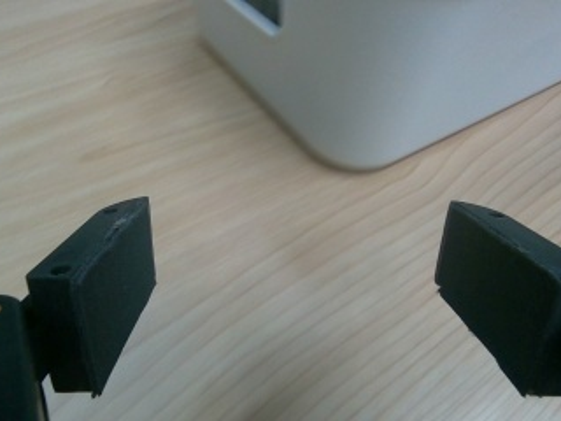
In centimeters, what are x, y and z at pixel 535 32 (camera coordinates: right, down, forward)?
(11.7, -8.2, 18.0)

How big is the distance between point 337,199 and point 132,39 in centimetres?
19.6

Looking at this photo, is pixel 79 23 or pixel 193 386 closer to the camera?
pixel 193 386

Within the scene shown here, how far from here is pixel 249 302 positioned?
5.99 inches

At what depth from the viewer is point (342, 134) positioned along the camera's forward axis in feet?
0.57

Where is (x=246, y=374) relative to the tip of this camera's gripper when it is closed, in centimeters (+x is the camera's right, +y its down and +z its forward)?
(-1.6, 5.1, 2.2)

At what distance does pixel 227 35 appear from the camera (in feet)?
0.71

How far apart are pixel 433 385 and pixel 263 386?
0.200ft

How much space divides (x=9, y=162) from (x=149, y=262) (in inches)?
5.75

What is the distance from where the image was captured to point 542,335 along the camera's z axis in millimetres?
71

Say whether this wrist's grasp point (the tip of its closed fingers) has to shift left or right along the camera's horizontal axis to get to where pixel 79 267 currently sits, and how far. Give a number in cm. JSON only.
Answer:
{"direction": "left", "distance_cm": 4.0}

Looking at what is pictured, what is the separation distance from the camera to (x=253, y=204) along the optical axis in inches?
7.20

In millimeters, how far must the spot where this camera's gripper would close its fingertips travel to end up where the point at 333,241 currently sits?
63

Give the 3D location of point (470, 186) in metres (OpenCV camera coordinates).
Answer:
(0.097, -0.012, 0.199)

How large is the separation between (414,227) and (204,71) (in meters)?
0.16

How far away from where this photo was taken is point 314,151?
7.61 inches

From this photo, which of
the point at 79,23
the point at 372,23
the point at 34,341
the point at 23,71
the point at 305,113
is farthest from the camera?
the point at 79,23

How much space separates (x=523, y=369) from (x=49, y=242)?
17.3cm

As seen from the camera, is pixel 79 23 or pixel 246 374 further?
pixel 79 23

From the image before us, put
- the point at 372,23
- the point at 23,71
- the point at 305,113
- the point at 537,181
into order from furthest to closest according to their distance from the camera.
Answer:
the point at 23,71, the point at 537,181, the point at 305,113, the point at 372,23

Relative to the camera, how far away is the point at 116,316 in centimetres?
7.8

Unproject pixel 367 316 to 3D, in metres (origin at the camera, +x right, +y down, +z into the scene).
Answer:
(0.034, 0.042, 0.152)

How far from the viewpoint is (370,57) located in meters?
0.14

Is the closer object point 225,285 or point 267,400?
point 267,400

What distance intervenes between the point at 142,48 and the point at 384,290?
0.23 metres

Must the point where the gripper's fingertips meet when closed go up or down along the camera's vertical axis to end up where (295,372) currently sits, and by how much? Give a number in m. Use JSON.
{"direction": "down", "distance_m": 0.051}

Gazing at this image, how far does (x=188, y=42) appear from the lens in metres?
0.27
